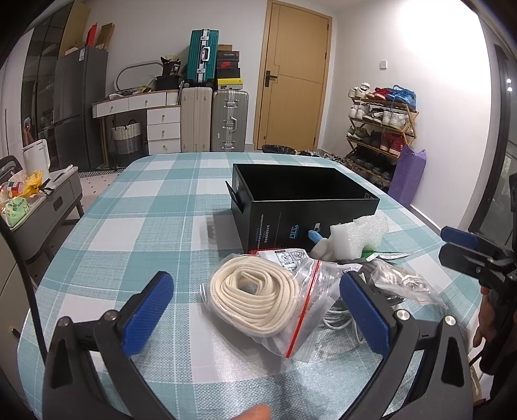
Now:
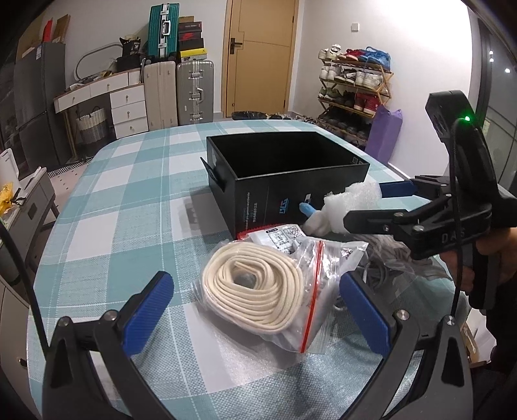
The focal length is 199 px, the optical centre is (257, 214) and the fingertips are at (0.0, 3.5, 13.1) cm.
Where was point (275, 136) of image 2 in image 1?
[297, 169]
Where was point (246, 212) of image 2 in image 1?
[259, 232]
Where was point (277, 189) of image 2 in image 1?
[289, 215]
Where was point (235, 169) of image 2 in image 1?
[253, 192]
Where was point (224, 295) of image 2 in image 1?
[227, 298]
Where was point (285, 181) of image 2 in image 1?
[297, 208]
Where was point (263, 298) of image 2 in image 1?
[260, 303]
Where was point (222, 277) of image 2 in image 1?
[228, 283]
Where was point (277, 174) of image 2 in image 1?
[290, 201]
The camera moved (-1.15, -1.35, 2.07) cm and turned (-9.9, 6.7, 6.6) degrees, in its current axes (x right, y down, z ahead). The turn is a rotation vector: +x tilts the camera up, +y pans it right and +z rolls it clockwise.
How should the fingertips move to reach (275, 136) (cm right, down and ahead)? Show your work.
Match in image 1: (297, 169)
Lens distortion: small
With the camera's turn undone = (297, 169) rotated by (9.9, -6.7, -6.6) degrees = (267, 129)
Parallax in x = 267 − 275 = -8 px, too small to triangulate
Estimated depth ≈ 26.7 cm
Right of the camera ≈ 2.6 cm
Down from the camera ≈ -11.2 cm
From the fingertips = (right, down, depth) − fingertips = (2.6, -11.2, 26.7) − (0.0, 3.5, 13.1) = (2.6, -14.7, 13.6) cm
Between the fingers? no
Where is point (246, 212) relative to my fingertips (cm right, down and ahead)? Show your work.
Match in image 1: (259, 232)
Lens distortion: small
With the camera's turn undone = (259, 232) rotated by (9.9, -6.7, -6.6) degrees = (236, 199)
Parallax in y = 199 − 212 = -13 px
Pixels from centre = 199 − 214 = -15 px
Depth = (focal length × move down − pixels from centre × move ahead) ÷ parallax = (199 × (-1.35) − (-15) × 2.07) ÷ (-13) = (-268.65 − (-31.05)) ÷ (-13) = -237.6 ÷ (-13) = 18.3 cm
Right of the camera = (x − centre x) × depth ÷ focal length = (246 − 257) × 18.3 ÷ 199 = -1.0 cm
Down from the camera = (y − centre y) × depth ÷ focal length = (212 − 214) × 18.3 ÷ 199 = -0.2 cm
From the fingertips = (right, down, depth) − fingertips = (-1.0, -0.2, 18.3) − (0.0, 3.5, 13.1) = (-1.0, -3.7, 5.2) cm
Between the fingers? no
